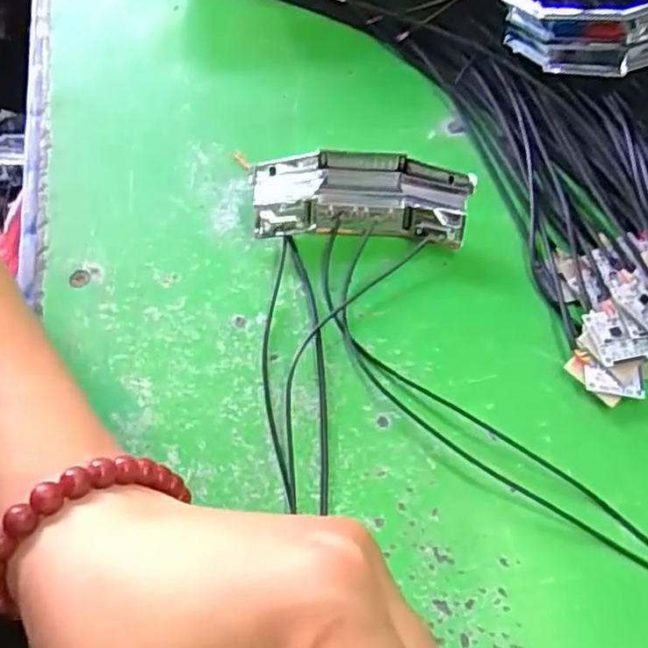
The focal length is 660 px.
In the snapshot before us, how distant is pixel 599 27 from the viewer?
1.021 ft

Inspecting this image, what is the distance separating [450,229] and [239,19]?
0.189 m

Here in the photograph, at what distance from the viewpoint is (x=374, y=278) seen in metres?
0.302

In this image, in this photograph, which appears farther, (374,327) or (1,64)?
(1,64)

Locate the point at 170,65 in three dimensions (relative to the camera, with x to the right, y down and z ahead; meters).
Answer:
(-0.085, -0.143, 0.371)

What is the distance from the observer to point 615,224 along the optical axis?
0.315 m

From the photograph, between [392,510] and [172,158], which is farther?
[172,158]

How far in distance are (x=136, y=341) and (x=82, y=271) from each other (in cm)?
4.6

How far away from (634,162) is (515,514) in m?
0.182

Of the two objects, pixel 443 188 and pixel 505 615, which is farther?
pixel 443 188

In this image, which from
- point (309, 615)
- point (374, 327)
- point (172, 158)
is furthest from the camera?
point (172, 158)

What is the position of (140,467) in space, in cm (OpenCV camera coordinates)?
(-5.2, 4.1, 19.0)

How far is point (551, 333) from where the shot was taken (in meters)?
0.291

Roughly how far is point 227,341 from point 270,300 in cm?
2.7

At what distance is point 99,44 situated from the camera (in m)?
0.381

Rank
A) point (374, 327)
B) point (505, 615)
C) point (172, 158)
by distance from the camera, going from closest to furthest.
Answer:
point (505, 615), point (374, 327), point (172, 158)

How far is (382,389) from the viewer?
0.910 ft

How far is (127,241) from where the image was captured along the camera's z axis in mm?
319

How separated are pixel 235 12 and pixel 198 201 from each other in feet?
0.441

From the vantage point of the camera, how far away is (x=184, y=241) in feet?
1.041

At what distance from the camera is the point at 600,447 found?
10.46 inches

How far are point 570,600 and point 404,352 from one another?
11.5cm

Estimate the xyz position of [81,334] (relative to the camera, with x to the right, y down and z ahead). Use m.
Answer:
(-0.106, 0.005, 0.295)
